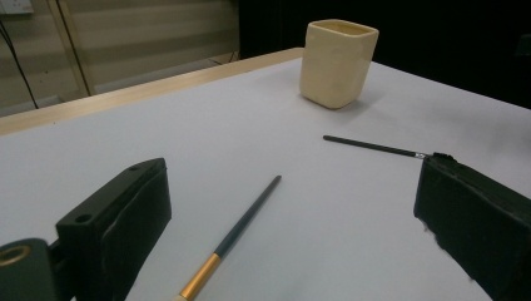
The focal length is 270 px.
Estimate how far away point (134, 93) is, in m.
0.451
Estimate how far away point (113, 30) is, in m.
1.264
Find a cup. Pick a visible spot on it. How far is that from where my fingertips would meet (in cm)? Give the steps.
Where the fingertips would meet: pixel (288, 168), depth ~ 11.4 cm
Cup: pixel (342, 40), depth ~ 35.1 cm
Ahead = object depth - fingertip depth = 35.1 - 11.4 = 23.7 cm
Right of the fingertips ~ 9.0 cm
Down from the fingertips ~ -15.0 cm
Total distance = sqrt(ahead**2 + right**2 + down**2) = sqrt(23.7**2 + 9.0**2 + (-15.0)**2) = 29.5 cm
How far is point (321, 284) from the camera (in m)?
0.195
